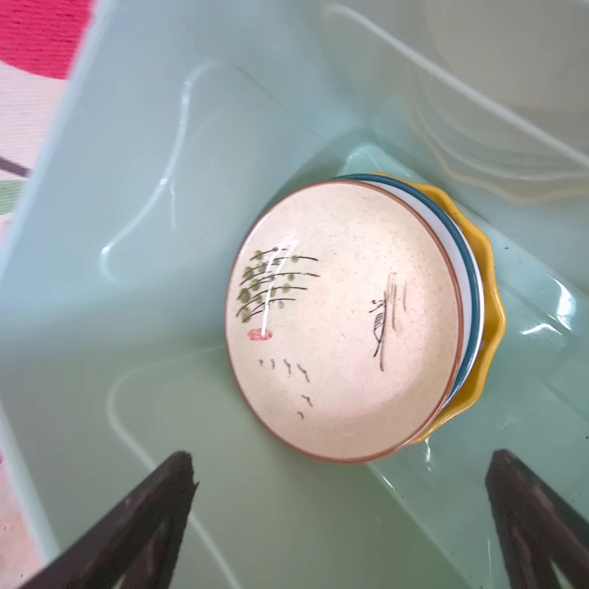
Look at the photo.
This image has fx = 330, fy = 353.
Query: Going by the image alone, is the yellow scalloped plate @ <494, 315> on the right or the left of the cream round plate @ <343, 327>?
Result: right
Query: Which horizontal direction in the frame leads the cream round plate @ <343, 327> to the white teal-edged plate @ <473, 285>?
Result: right
